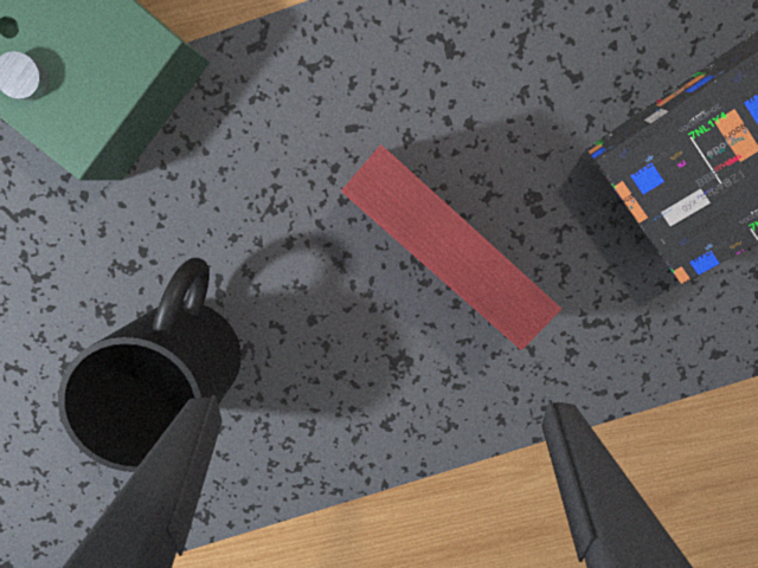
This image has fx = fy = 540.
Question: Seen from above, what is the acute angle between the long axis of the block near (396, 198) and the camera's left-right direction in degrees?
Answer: 41°

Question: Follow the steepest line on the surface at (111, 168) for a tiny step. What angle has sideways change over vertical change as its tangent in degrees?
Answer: 0°

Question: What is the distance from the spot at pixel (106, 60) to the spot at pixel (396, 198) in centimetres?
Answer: 15.6 cm

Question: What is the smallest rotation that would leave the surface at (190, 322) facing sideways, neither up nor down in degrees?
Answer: 0°

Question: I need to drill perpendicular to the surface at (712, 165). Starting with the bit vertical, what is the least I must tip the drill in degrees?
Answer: 18°

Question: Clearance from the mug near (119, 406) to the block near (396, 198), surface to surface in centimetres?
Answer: 8.3 cm

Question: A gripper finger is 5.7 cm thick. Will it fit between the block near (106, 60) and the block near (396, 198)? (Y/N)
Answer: Y

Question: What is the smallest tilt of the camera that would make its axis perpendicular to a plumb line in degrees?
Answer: 79°

